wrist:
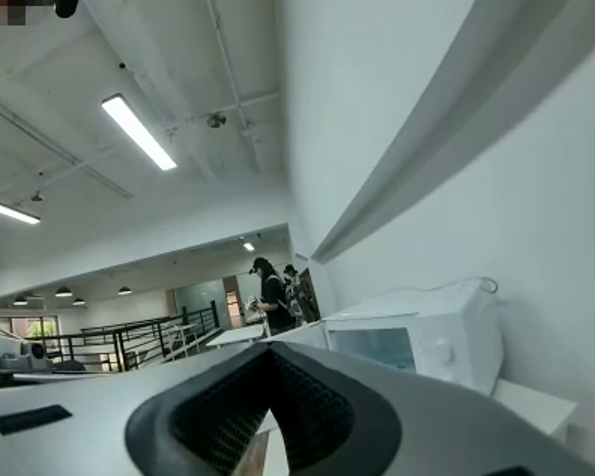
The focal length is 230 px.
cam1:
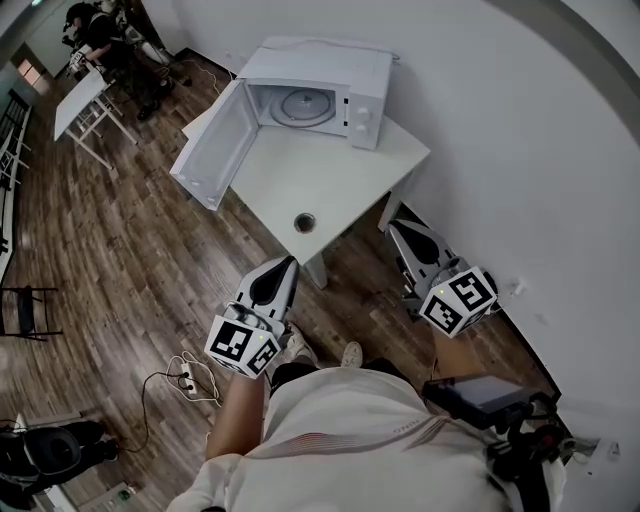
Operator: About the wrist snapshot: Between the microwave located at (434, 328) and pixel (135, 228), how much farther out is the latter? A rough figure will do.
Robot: By about 2.9 m.
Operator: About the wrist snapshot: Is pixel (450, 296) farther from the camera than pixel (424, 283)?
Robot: No.
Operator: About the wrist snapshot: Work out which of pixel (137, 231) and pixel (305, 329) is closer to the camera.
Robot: It's pixel (305, 329).
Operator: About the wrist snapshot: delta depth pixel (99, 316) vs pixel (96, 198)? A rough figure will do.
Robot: Looks like 0.7 m.
